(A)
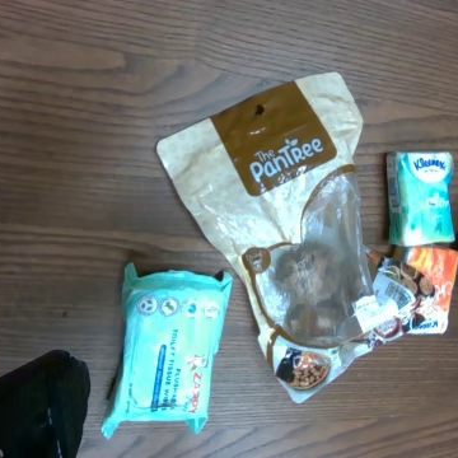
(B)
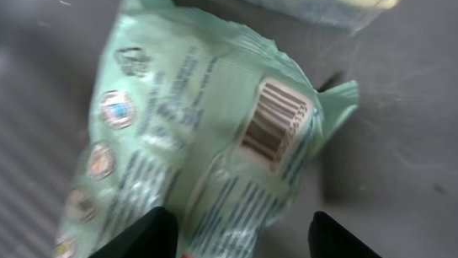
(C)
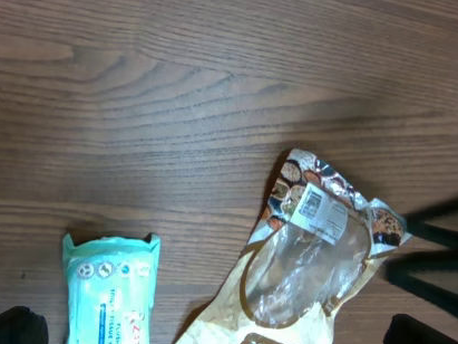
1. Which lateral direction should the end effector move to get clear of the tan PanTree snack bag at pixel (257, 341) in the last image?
left
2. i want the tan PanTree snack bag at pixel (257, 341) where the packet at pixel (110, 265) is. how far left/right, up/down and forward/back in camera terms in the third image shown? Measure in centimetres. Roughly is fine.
left by 12 cm, then up by 8 cm, then back by 4 cm
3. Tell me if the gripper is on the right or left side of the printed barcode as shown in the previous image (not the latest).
left
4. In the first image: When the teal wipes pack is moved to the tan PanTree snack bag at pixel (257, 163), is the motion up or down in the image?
up
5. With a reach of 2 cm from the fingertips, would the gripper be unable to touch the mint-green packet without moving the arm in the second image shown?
yes
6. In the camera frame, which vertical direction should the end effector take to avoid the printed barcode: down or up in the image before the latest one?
down
